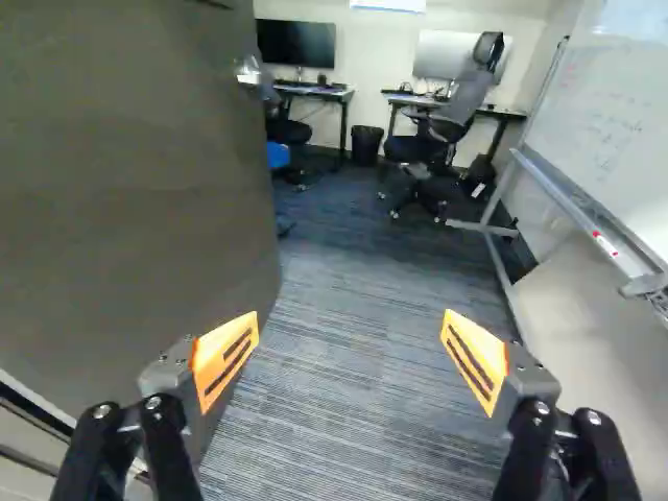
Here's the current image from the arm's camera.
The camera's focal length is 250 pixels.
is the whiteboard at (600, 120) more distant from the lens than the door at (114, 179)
yes
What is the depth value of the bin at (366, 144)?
~2.88 m
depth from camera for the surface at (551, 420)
~0.10 m
